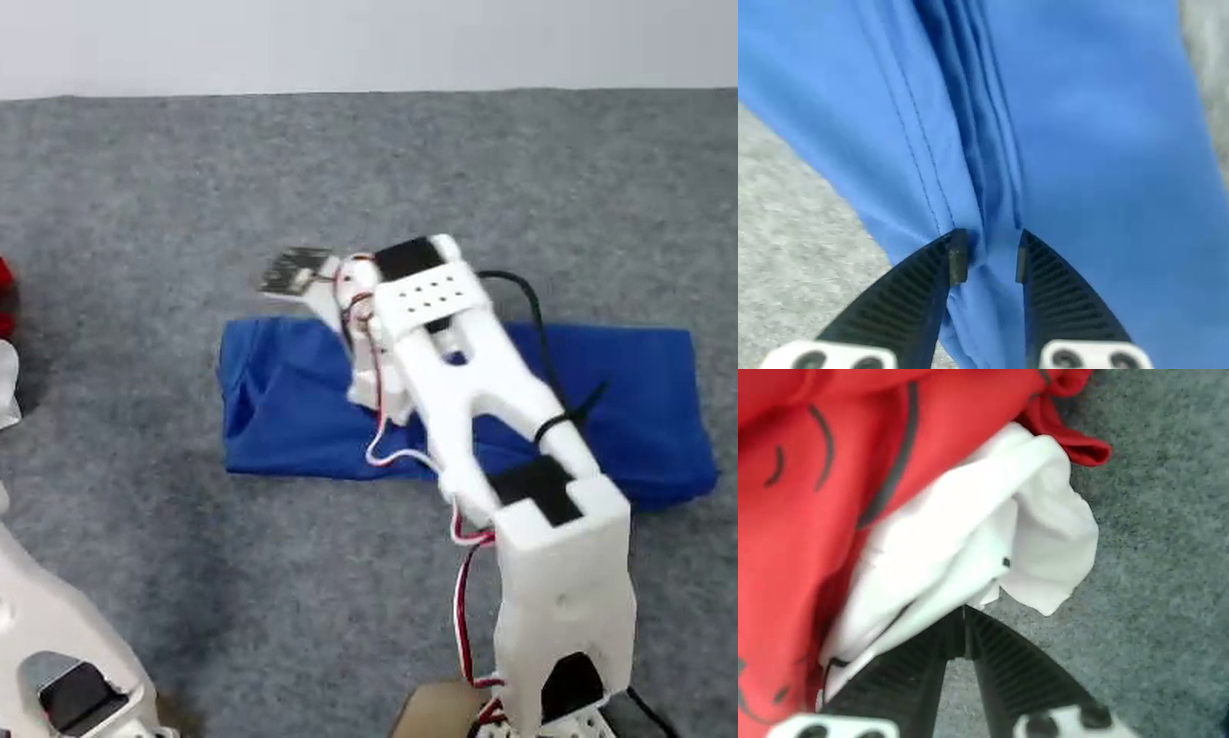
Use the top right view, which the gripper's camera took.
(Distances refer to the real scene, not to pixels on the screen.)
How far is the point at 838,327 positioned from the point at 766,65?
92 mm

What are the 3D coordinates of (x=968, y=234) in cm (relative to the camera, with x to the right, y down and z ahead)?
(-0.9, 2.0, 13.9)

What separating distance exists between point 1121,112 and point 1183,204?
0.05 metres

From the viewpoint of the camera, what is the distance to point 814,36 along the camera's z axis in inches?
4.49

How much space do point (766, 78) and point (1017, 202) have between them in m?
0.10

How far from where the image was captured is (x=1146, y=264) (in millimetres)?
149

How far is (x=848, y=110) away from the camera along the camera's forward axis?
125 millimetres

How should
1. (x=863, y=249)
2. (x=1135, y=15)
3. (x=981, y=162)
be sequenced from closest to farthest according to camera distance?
(x=1135, y=15), (x=981, y=162), (x=863, y=249)

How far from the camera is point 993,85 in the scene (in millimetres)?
118

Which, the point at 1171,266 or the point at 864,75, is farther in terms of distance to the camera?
the point at 1171,266

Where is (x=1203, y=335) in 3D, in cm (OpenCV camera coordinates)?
(10.2, 7.2, 16.6)

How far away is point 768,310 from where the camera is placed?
180 mm

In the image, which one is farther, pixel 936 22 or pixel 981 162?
pixel 981 162

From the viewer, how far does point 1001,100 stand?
12.0cm

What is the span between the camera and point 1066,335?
0.08 m

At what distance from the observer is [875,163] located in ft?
0.44

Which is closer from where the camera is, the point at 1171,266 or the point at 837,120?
the point at 837,120

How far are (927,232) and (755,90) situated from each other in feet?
0.26

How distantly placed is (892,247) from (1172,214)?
116mm

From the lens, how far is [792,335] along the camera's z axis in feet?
0.61

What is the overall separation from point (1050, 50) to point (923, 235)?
0.282 feet

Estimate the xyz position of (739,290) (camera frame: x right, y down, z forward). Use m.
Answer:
(-0.128, 0.053, 0.174)

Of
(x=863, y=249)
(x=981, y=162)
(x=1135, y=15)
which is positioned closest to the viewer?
(x=1135, y=15)
